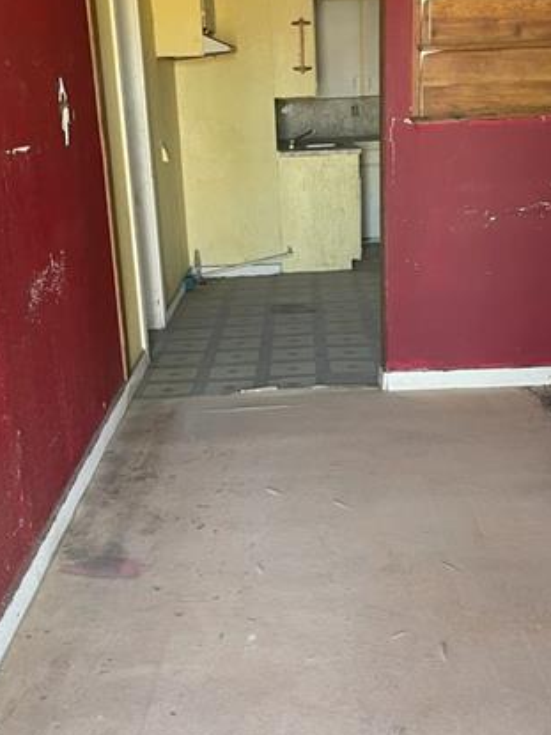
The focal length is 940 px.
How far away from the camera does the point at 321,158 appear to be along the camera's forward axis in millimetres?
7453

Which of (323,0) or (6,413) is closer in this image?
(6,413)

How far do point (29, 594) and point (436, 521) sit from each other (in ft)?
4.32

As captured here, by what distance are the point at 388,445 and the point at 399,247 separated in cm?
103

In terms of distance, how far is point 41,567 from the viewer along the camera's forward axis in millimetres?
2833

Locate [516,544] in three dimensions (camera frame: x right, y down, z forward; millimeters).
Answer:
(753, 555, 2898)

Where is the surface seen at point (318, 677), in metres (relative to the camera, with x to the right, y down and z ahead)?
(0.11, 0.77, 2.27)

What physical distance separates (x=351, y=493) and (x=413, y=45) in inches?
79.7

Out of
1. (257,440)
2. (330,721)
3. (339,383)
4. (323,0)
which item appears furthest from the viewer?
(323,0)

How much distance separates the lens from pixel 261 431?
398 cm

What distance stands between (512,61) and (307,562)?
2482mm

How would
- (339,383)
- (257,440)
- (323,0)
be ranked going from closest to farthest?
(257,440), (339,383), (323,0)

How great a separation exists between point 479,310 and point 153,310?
7.75 ft

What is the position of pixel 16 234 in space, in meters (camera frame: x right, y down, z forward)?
(-0.77, -0.39, 2.83)

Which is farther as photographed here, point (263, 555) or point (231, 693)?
point (263, 555)

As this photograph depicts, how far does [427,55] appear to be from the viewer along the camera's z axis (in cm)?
414

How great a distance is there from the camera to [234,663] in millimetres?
2341

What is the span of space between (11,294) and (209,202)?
16.4 ft

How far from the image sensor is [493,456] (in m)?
3.61

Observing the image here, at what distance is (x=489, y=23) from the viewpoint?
4.10 m

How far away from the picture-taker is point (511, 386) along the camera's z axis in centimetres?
444

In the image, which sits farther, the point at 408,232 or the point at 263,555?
the point at 408,232

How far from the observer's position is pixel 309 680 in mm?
2255
